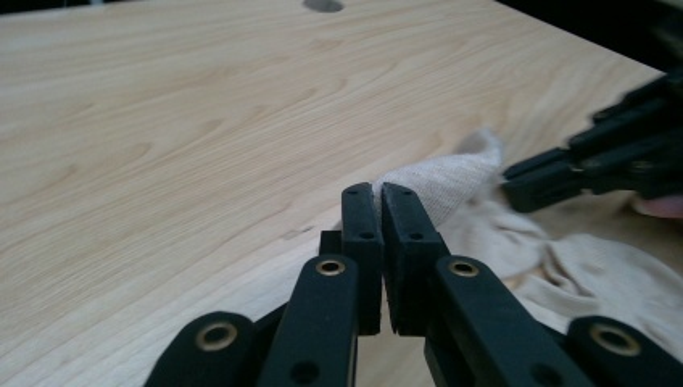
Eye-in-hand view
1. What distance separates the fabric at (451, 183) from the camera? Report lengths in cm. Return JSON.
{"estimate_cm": 16.5}
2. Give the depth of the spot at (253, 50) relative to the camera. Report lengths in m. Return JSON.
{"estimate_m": 0.328}
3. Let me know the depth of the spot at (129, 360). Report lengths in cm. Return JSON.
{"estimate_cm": 14.2}
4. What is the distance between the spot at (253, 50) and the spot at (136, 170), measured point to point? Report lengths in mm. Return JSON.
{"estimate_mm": 173}
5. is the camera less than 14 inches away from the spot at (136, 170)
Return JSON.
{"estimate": true}
